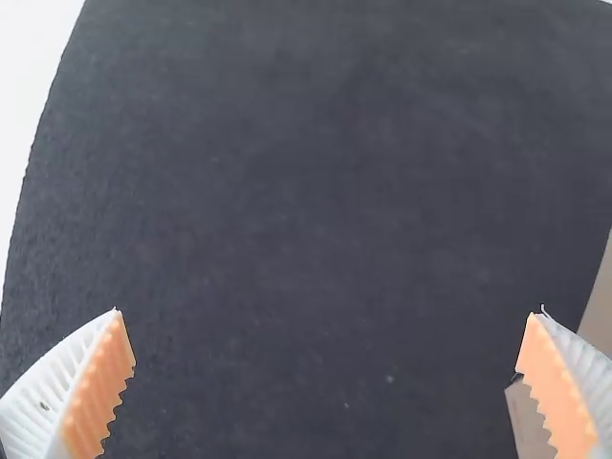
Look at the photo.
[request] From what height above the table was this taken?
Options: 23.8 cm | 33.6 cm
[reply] 33.6 cm
